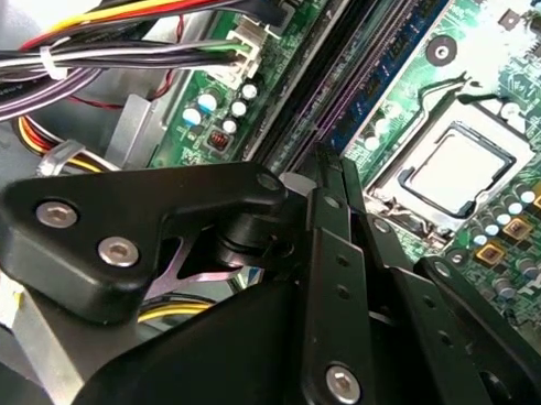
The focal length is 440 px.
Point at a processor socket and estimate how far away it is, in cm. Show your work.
Pixel: (462, 154)
Edge pixels: (422, 219), (493, 99)
Apparent size = sqrt((493 - 422)^2 + (219 - 99)^2) = 139 px
Actual size: about 6.2 cm
Depth = focal length * actual size / apparent size = 440 * 6.2 / 139 = 19.6 cm
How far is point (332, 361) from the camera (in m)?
0.068
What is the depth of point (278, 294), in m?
0.088
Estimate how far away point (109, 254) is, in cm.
7.4
